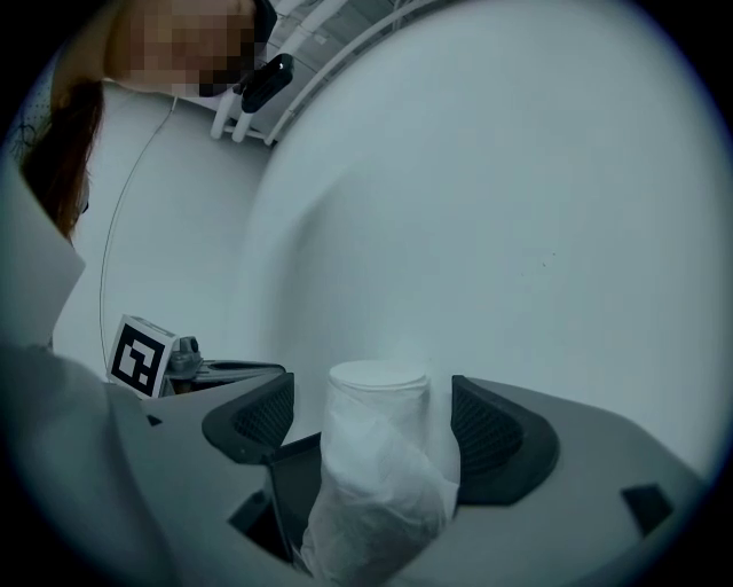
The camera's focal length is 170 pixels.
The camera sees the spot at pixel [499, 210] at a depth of 10 cm.
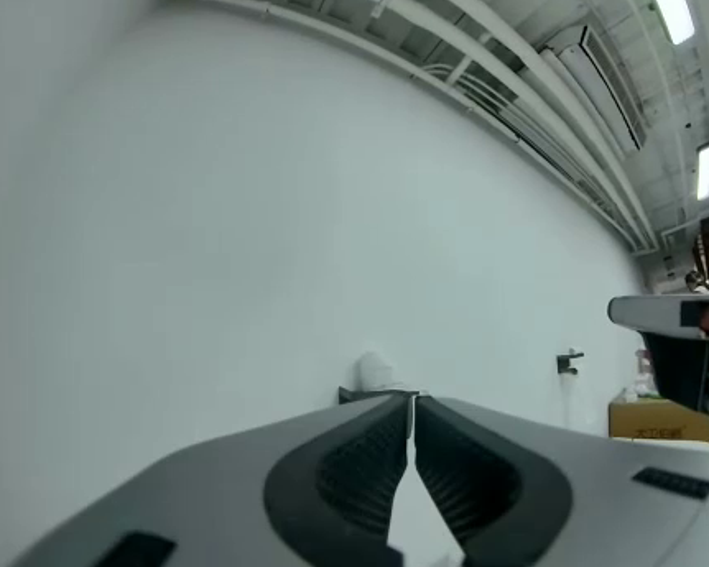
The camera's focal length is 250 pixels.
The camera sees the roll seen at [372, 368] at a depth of 60 cm.
